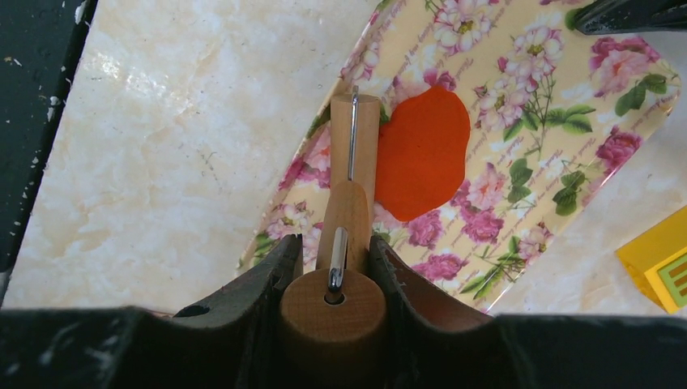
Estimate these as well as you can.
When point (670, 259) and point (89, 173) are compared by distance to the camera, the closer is point (89, 173).
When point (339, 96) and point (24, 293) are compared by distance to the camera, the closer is point (339, 96).
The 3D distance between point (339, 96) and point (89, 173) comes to 0.182 meters.
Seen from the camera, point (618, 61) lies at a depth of 0.238 meters.
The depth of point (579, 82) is 0.241 meters.
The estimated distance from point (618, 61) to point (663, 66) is 0.036 meters.
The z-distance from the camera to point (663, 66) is 0.243 meters.
